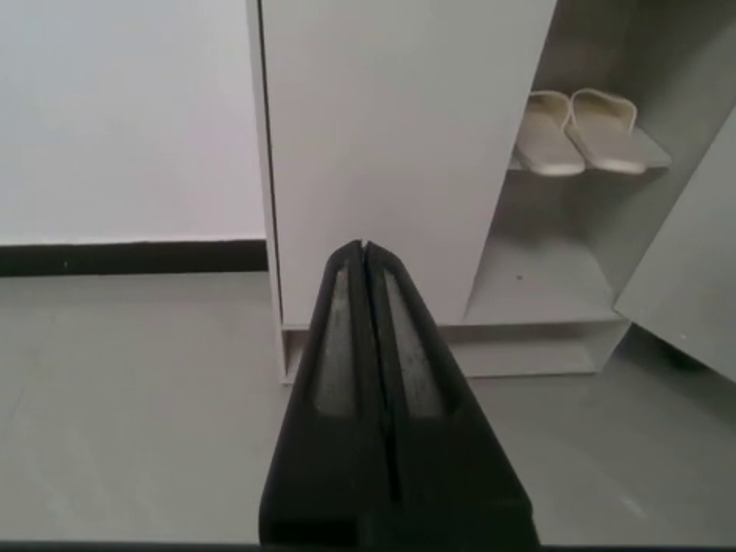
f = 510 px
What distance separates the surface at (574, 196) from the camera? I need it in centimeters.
85 cm

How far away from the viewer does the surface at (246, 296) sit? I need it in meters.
0.85 m

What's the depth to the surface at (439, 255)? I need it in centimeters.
58 cm

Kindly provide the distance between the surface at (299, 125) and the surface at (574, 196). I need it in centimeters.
56 cm

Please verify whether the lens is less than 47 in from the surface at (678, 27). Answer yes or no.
yes

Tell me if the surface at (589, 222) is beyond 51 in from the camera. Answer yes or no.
no

